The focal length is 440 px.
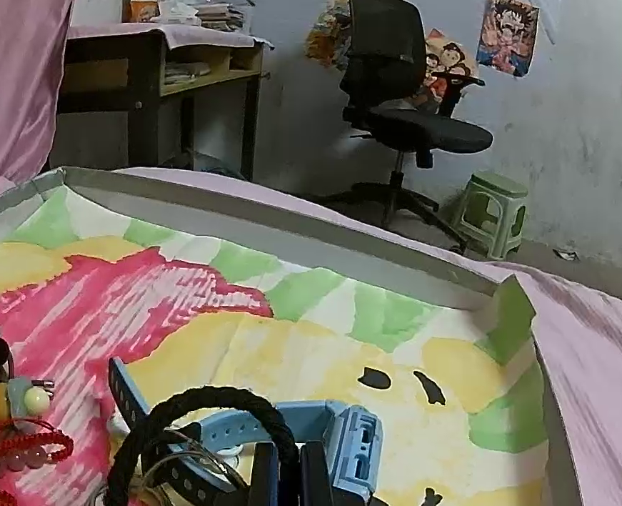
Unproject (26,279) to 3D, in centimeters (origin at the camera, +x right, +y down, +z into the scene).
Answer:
(-16.9, 0.8, 22.4)

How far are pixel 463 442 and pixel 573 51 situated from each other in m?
2.10

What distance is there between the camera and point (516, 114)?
1783 millimetres

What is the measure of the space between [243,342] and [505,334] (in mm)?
159

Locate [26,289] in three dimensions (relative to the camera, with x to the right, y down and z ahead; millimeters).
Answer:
(-165, 14, 216)

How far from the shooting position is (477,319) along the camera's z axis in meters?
0.28

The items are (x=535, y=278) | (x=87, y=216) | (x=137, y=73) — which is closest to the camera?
(x=87, y=216)

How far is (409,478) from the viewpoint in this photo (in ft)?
0.54

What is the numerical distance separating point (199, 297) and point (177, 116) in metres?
1.85

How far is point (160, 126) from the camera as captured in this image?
0.88 meters

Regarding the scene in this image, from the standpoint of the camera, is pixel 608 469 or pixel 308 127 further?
pixel 308 127

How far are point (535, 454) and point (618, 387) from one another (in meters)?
0.15

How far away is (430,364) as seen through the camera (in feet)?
0.78

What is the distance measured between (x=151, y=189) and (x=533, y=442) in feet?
0.96

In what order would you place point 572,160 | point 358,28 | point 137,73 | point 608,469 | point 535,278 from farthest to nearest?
point 572,160 → point 358,28 → point 137,73 → point 535,278 → point 608,469

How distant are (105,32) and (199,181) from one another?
517 millimetres

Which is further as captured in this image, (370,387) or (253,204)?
(253,204)

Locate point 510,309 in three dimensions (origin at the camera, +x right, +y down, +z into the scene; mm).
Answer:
(128, 31, 259)

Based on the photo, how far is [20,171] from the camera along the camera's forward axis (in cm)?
63.9

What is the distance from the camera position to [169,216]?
30.7 centimetres

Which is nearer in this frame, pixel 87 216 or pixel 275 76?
pixel 87 216

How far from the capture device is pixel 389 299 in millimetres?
286

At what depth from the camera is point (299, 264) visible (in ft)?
0.98
